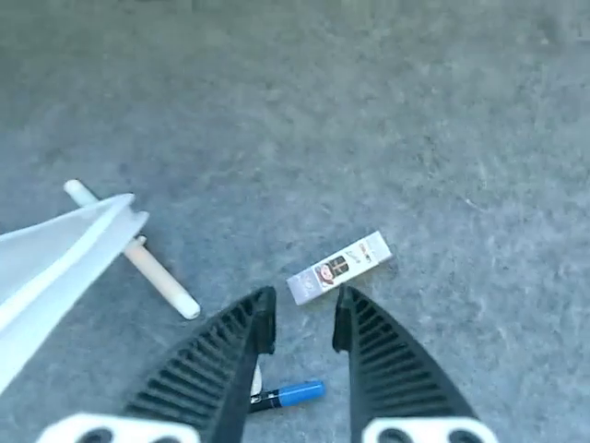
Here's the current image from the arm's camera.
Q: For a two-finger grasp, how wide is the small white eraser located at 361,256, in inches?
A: About 0.7 inches, judging by the image.
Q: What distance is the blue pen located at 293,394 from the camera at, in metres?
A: Roughly 0.234 metres.
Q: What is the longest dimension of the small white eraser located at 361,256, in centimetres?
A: Roughly 6.0 centimetres at its longest.
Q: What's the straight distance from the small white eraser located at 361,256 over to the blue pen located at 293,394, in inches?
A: I get 3.4 inches.
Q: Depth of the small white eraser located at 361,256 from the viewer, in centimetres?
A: Approximately 23.2 centimetres.
